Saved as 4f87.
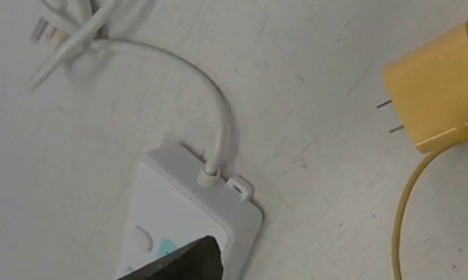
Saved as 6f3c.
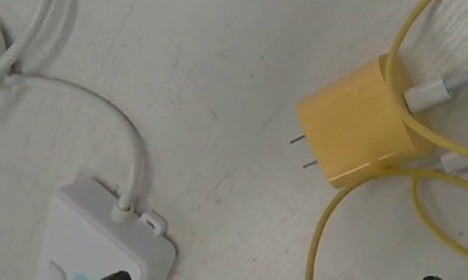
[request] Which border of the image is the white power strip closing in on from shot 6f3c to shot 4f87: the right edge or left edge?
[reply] right edge
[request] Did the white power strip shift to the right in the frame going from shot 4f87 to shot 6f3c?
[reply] no
